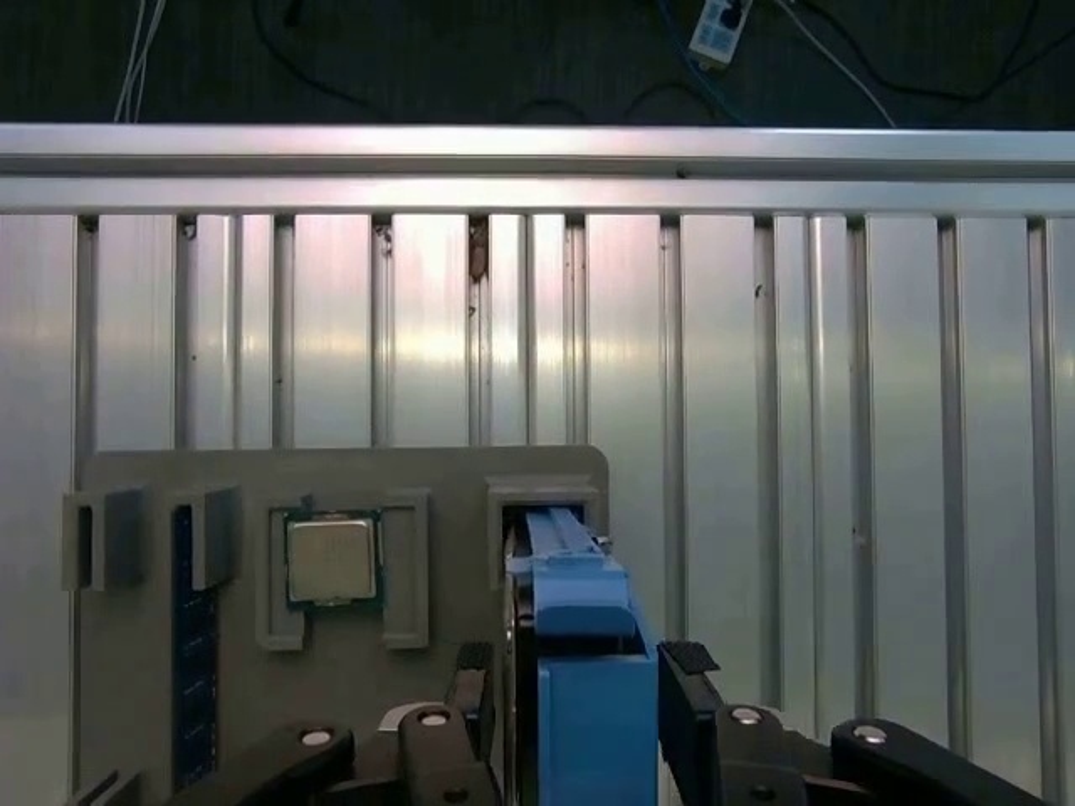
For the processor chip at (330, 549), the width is 3.3 cm.
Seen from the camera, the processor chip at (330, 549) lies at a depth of 24.9 cm.
